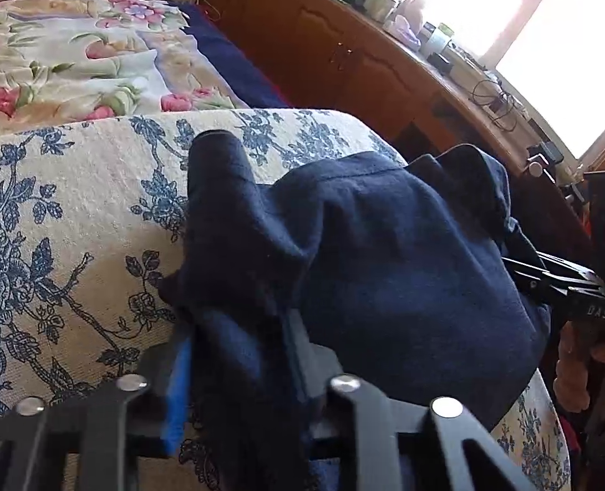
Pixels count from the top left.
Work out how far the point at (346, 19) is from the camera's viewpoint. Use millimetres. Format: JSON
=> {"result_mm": 1146}
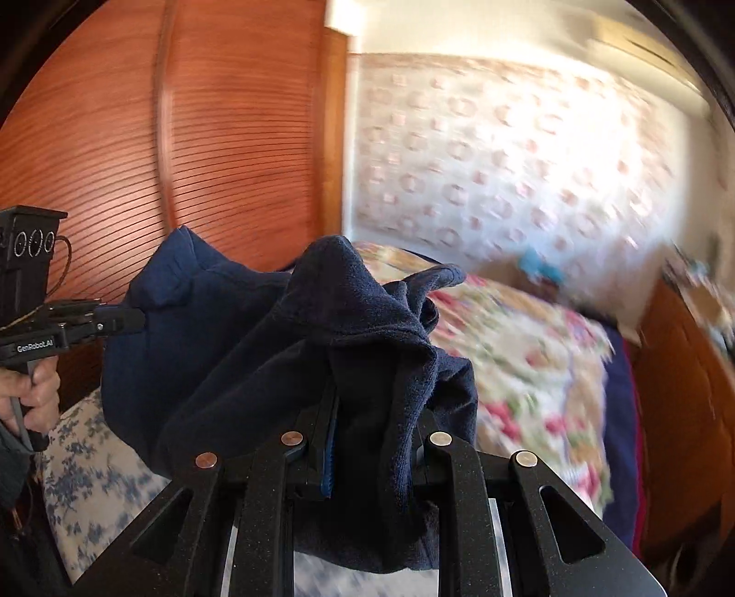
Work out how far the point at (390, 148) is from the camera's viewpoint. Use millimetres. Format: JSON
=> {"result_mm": 1817}
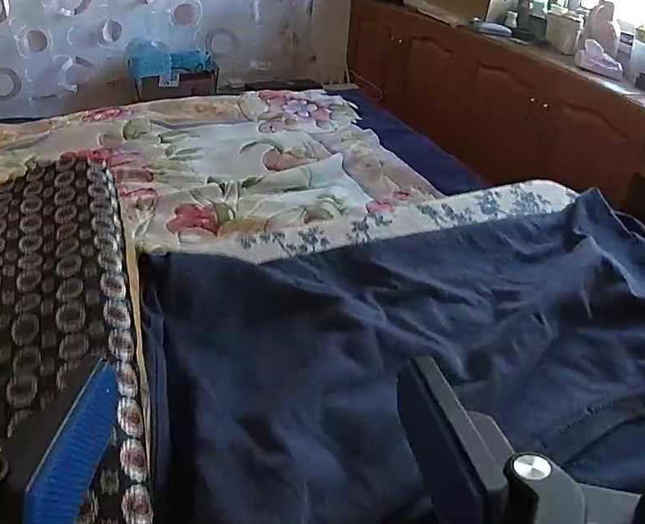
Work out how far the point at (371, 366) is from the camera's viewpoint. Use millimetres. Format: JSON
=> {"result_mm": 285}
